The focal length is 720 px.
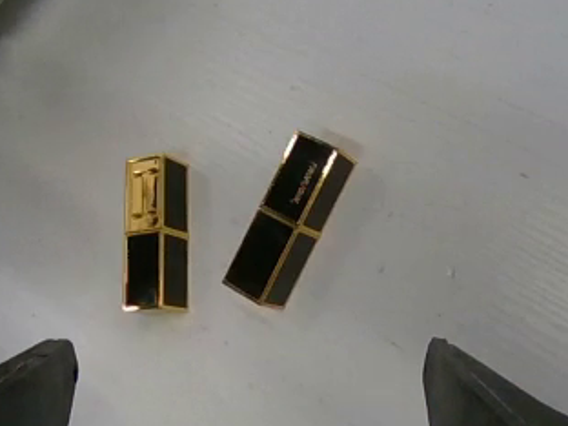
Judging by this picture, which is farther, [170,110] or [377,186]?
[170,110]

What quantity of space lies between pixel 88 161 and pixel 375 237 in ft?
0.559

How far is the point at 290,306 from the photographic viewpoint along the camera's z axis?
0.317 metres

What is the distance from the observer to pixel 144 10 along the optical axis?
1.281ft

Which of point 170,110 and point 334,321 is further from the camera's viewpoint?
point 170,110

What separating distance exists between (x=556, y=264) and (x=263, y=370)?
0.434 ft

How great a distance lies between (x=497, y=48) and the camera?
0.982 feet

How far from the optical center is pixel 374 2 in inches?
12.96

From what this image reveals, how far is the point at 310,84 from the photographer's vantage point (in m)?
0.336

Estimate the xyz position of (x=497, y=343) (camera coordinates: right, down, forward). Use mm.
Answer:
(83, 51, 275)

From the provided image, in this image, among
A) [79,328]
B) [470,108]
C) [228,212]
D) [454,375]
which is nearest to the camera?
[454,375]

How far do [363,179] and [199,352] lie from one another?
111mm

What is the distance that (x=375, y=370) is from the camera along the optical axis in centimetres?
29.4

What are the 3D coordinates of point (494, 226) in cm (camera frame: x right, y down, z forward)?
(8.4, 0.6, 28.5)

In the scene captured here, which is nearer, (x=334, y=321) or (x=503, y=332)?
(x=503, y=332)

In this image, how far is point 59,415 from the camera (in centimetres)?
13.7

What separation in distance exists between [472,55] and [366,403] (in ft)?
0.497

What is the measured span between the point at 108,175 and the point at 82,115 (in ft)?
0.135

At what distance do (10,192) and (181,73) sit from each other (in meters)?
0.127

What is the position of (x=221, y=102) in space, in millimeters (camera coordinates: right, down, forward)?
(-31, -53, 356)

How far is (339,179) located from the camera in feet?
1.017

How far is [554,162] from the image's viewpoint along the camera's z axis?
10.99 inches

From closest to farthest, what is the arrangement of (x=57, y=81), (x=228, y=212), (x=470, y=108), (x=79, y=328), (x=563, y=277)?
(x=563, y=277) < (x=470, y=108) < (x=228, y=212) < (x=79, y=328) < (x=57, y=81)
